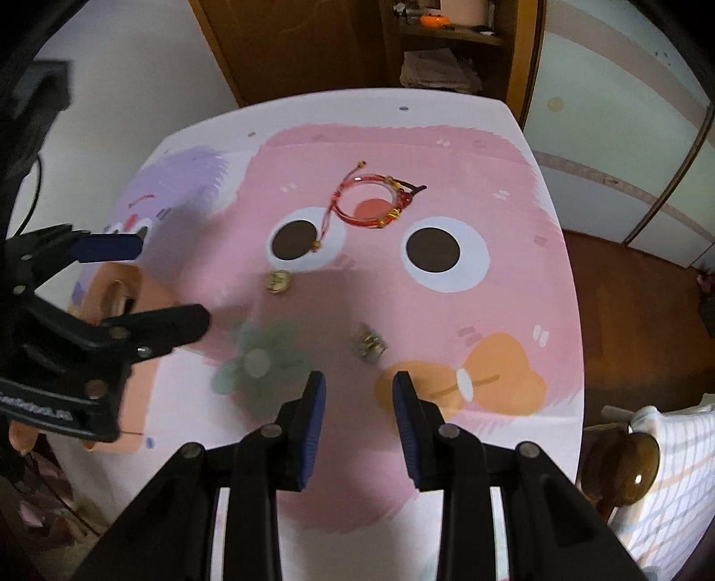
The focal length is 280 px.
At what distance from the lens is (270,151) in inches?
11.18

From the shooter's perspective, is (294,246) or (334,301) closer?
(334,301)

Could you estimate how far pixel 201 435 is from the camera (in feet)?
0.542

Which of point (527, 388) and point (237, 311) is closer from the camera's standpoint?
point (527, 388)

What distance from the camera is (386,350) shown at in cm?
17.4

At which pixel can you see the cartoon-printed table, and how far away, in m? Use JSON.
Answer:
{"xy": [513, 147], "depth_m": 0.241}

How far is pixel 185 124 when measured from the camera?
33.23 inches

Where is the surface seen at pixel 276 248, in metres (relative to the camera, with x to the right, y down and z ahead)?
(-0.069, -0.050, 0.219)

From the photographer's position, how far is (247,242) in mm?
227

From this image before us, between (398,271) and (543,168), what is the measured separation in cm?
88.5

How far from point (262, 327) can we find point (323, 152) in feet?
0.661

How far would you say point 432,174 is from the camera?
23.1cm

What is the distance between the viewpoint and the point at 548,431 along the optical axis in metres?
0.135

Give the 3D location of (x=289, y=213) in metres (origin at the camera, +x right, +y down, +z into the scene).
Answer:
(-0.062, -0.086, 0.233)

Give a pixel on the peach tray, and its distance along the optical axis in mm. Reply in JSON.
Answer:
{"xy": [148, 294], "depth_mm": 177}

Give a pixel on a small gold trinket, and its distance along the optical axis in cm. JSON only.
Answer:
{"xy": [370, 345], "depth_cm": 17.7}

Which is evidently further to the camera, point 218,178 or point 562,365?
point 218,178

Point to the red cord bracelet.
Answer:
(370,200)

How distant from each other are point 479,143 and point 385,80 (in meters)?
1.203

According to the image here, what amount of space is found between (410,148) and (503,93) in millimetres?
593

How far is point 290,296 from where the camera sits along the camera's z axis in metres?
0.199
